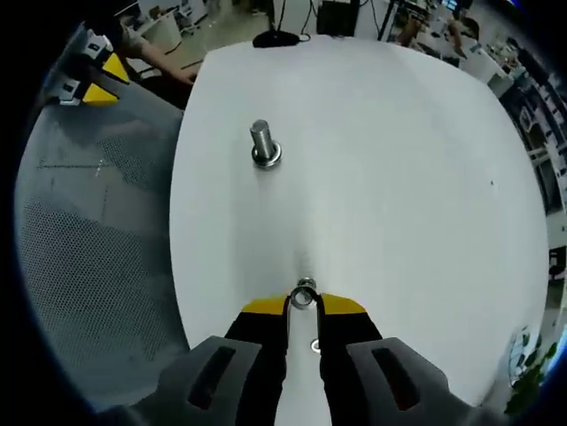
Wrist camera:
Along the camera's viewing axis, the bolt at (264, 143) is 19.1cm out.
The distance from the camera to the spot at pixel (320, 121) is 25.3cm.
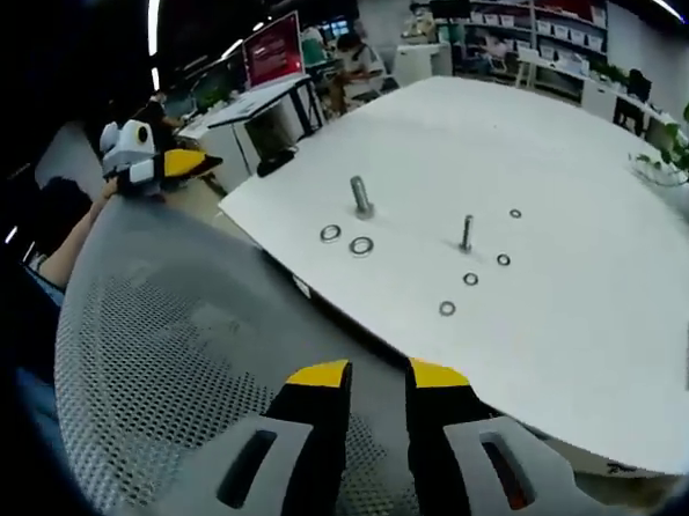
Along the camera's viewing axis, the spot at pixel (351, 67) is 197.6cm out.
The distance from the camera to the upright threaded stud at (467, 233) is 28.0cm.
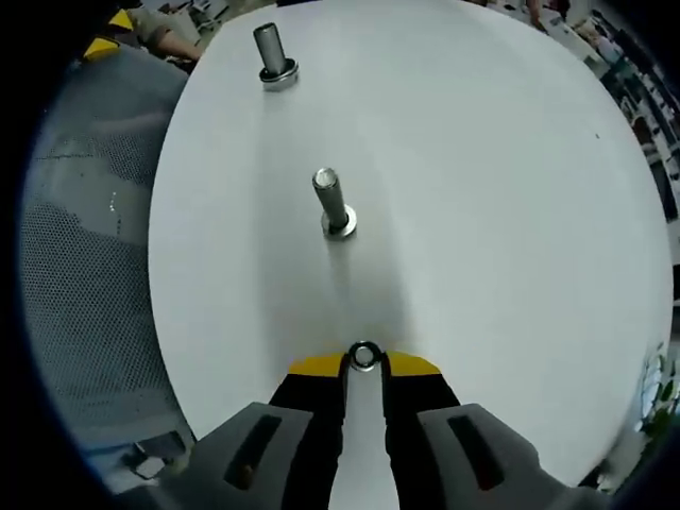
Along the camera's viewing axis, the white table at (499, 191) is 14.0cm out.
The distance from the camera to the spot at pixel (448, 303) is 12.9cm.
